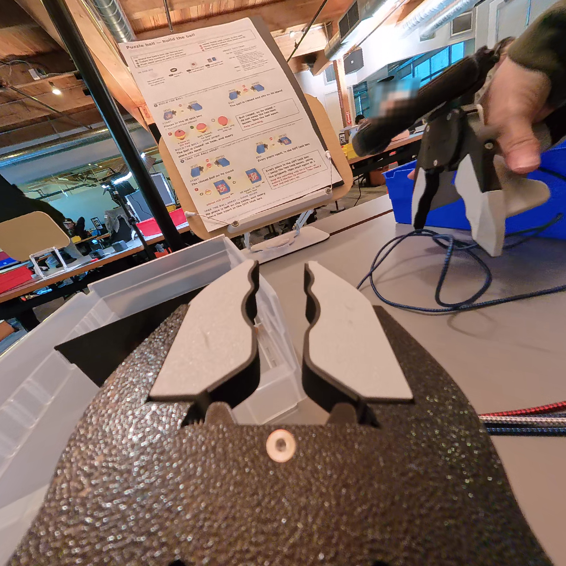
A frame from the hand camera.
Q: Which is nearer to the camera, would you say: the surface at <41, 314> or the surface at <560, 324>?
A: The surface at <560, 324>.
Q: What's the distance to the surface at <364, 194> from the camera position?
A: About 427.1 cm.
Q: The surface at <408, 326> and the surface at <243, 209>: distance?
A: About 33.2 cm.
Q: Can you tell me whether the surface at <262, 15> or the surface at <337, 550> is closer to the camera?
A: The surface at <337, 550>.
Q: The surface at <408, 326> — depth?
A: About 23.1 cm.
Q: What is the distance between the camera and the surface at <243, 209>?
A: About 43.5 cm.
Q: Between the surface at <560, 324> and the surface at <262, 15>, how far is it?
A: About 630.3 cm.
